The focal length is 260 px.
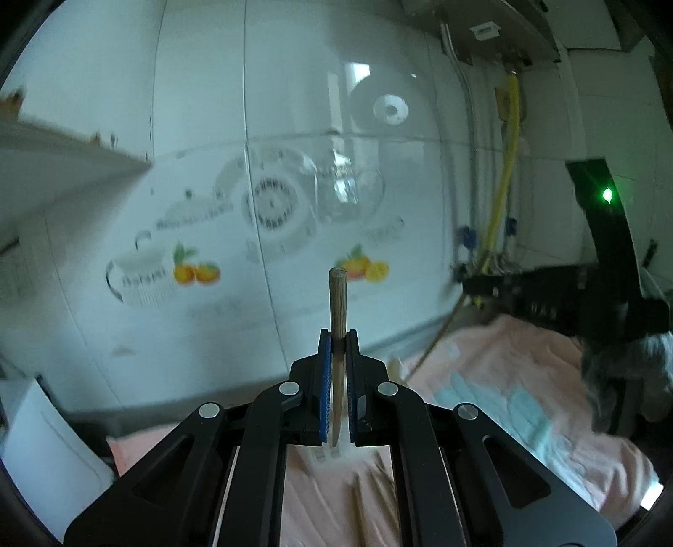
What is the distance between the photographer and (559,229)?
466 mm

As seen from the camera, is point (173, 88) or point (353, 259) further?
point (353, 259)

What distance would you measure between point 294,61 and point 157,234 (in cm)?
29.4

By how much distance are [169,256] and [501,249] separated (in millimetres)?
647

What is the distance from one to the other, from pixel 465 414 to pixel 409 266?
40.1 cm

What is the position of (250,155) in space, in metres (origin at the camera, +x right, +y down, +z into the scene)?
(-0.112, -0.147, 0.289)

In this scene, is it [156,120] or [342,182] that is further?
[342,182]

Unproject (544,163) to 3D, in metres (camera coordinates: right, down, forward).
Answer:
(0.504, -0.269, 0.443)

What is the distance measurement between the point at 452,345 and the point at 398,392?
52.4 centimetres

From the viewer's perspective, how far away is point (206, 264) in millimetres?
306

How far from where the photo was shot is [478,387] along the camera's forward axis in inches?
17.90

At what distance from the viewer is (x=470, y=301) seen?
556 mm

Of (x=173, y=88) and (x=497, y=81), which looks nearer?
(x=173, y=88)

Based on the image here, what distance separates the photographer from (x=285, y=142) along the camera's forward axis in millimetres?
302

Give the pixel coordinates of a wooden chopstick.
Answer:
(337, 302)

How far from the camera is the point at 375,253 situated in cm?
41.0

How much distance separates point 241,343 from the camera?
361mm

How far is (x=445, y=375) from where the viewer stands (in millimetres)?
507
